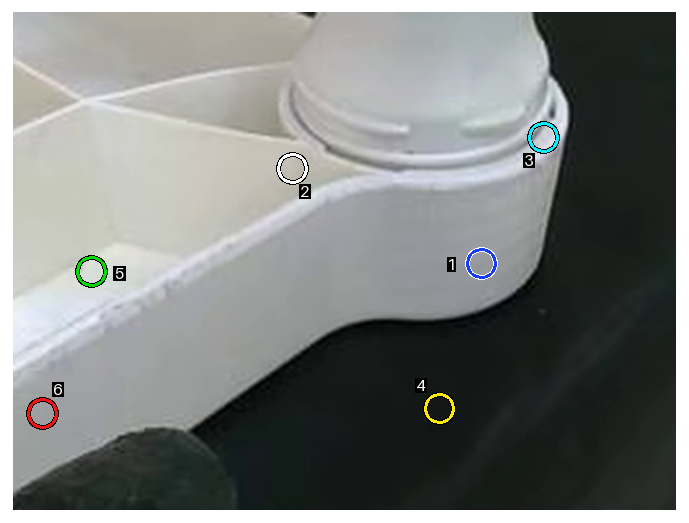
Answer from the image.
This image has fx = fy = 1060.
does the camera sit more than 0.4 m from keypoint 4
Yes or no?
No
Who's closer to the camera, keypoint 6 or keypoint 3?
Keypoint 6
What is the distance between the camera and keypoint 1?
About 0.206 m
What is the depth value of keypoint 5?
About 0.219 m
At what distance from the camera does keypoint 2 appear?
About 0.201 m
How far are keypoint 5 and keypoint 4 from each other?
About 0.076 m
